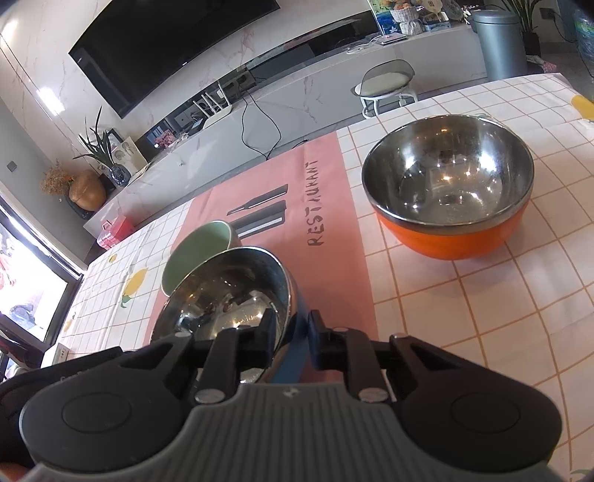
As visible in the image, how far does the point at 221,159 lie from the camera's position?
1534mm

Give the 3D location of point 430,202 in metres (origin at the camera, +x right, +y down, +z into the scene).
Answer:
(0.100, -0.034, 0.182)

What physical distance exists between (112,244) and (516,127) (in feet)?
7.311

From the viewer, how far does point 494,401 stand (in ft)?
0.147

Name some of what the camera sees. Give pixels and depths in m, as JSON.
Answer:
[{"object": "orange steel-lined bowl", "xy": [449, 185], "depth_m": 0.180}, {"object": "blue bowl", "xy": [230, 297], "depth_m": 0.206}]

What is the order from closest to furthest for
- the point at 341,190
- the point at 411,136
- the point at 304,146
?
1. the point at 411,136
2. the point at 341,190
3. the point at 304,146

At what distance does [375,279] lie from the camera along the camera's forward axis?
21.6 centimetres

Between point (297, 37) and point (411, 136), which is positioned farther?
point (297, 37)

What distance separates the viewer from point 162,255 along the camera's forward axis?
43.1 centimetres

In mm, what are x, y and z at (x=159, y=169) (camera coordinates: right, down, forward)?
(-849, -516, 1587)

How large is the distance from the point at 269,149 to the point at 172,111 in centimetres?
74.4

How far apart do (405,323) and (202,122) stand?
1.635 m

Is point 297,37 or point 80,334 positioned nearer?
point 80,334

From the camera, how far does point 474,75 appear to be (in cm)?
99.0

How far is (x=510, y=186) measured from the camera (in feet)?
0.451

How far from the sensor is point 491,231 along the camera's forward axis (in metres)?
0.128

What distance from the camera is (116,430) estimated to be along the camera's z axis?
0.125 feet

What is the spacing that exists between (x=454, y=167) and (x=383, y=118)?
0.232 m
